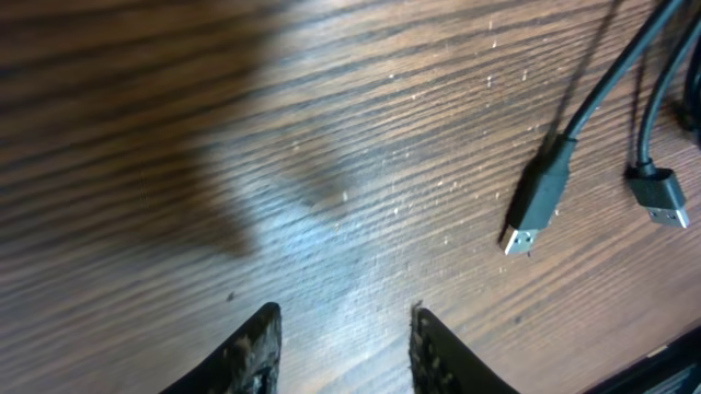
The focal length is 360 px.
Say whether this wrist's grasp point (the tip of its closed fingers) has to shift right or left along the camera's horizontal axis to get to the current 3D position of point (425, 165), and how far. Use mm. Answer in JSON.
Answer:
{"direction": "right", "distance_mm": 24}

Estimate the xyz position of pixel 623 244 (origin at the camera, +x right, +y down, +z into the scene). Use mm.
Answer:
(142, 24, 184)

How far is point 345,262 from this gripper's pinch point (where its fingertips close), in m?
0.03

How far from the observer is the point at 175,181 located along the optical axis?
8.5cm

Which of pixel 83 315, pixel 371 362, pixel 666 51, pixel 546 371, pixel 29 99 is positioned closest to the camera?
pixel 29 99

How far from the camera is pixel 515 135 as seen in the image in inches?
4.59

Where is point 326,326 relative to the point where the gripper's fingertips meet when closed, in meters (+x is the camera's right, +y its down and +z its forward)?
(-0.008, 0.015, 0.038)

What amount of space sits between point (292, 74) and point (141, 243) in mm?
57

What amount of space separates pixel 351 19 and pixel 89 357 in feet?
0.39

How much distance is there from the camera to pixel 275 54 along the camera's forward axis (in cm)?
7.8

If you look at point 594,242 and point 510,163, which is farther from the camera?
point 594,242

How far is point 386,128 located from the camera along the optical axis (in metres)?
0.10

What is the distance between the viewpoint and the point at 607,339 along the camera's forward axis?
0.25 metres

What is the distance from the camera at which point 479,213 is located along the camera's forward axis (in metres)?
0.13

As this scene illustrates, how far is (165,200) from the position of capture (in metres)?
0.09

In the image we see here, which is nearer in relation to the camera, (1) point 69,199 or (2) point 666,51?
(1) point 69,199

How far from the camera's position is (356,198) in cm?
10.7

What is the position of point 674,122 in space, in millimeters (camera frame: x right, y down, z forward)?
(132, -31, 144)

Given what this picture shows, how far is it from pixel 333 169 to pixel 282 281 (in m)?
0.04

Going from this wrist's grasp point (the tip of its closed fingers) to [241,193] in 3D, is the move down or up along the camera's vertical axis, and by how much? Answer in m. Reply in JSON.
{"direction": "up", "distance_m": 0.035}

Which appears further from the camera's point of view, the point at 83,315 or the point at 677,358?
the point at 677,358

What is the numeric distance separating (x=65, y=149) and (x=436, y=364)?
0.290ft

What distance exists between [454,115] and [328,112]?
0.04 meters

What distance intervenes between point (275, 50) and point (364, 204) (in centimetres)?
5.1

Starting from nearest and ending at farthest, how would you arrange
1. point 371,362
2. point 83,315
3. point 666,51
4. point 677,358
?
point 83,315 < point 666,51 < point 371,362 < point 677,358

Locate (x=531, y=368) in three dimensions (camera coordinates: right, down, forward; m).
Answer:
(0.116, 0.110, 0.228)

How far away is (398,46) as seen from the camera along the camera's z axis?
0.09 m
